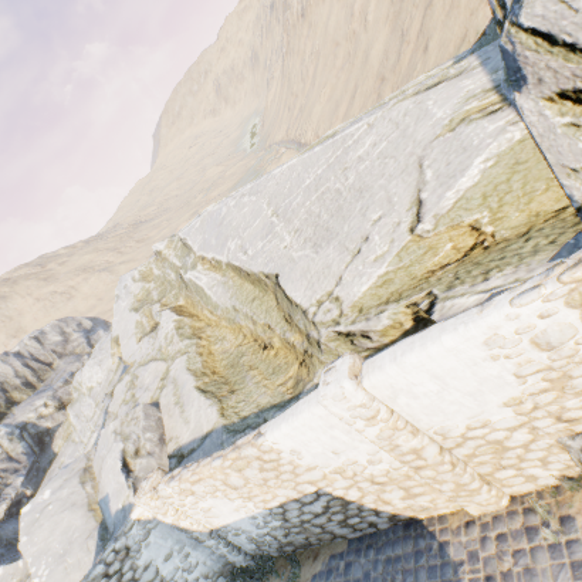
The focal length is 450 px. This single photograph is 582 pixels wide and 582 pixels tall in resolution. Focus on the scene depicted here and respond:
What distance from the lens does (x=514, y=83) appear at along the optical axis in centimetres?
610

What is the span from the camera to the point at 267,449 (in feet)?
26.9

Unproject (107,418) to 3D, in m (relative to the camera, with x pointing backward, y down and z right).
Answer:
(-18.67, 4.95, -7.39)

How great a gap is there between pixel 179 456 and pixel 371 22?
48.0m

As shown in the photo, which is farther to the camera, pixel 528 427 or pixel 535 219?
pixel 535 219

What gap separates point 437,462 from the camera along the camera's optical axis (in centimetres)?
702

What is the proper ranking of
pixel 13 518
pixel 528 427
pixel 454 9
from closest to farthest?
pixel 528 427 < pixel 13 518 < pixel 454 9

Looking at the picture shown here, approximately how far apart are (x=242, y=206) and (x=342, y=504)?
842 centimetres

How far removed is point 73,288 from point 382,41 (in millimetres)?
55062

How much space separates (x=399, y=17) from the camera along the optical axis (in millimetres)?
39019

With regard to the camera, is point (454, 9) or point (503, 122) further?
point (454, 9)

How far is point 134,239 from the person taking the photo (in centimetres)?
7716

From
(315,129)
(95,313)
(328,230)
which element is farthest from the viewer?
(95,313)

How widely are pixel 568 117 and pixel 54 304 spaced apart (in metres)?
73.0

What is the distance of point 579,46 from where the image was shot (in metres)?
5.31

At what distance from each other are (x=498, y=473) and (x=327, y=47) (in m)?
60.7

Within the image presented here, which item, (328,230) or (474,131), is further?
(328,230)

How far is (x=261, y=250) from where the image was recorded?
479 inches

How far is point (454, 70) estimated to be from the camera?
8.63m

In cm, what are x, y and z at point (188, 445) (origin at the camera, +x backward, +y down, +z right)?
(-1233, 390, -271)

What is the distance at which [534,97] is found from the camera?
601 centimetres

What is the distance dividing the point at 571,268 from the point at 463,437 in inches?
118

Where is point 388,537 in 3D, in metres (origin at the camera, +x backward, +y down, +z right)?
(-8.84, 4.29, 1.70)
